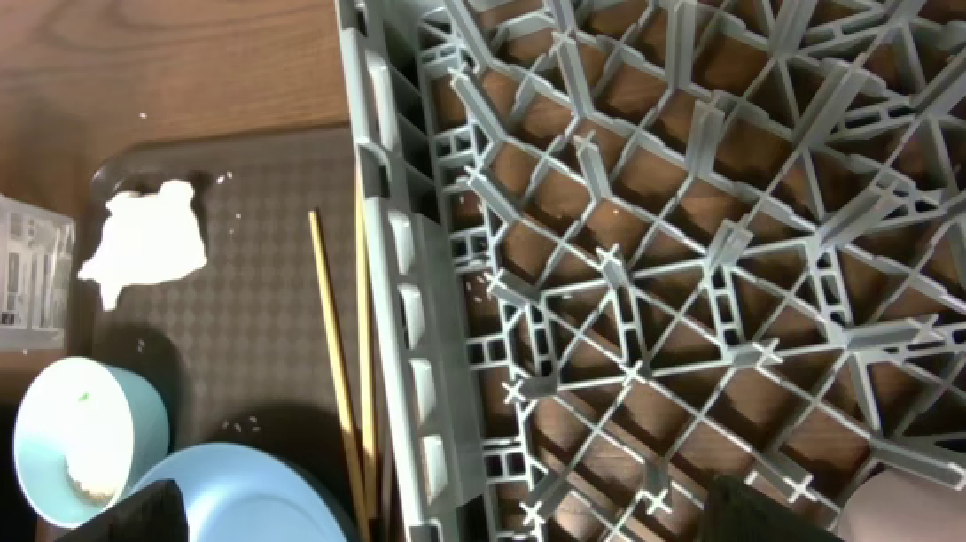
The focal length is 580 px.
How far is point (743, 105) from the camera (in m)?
0.303
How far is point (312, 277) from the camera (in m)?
0.405
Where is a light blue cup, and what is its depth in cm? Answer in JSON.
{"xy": [77, 383], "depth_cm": 42.9}
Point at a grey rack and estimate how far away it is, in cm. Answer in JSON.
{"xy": [876, 116], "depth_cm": 28.7}
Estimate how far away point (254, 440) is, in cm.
41.1
